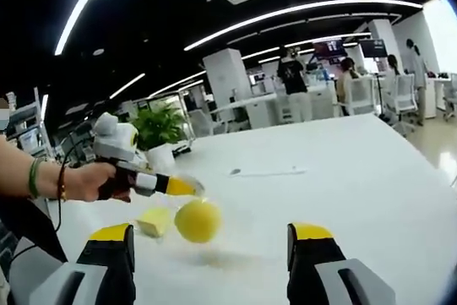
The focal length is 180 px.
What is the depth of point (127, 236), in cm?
8.9
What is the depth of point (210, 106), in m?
5.946
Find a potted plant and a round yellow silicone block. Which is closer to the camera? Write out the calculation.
Potted plant: pixel (160, 125), depth ≈ 85.3 cm
Round yellow silicone block: pixel (197, 220), depth ≈ 26.9 cm
Compare the depths: 26.9 < 85.3
Closer to the camera: round yellow silicone block
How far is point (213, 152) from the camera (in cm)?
95.7
